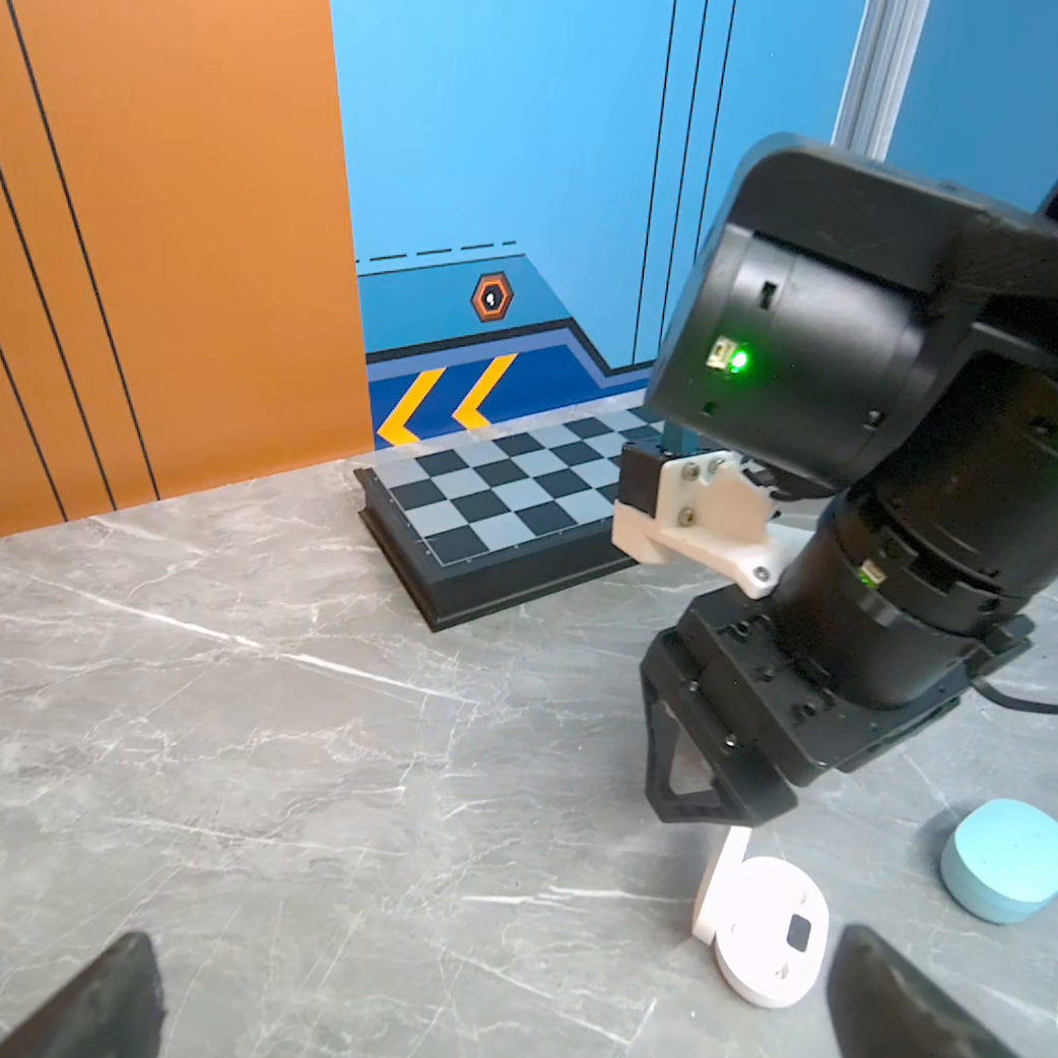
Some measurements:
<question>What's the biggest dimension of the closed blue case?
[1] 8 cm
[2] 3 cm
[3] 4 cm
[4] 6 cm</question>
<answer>[4] 6 cm</answer>
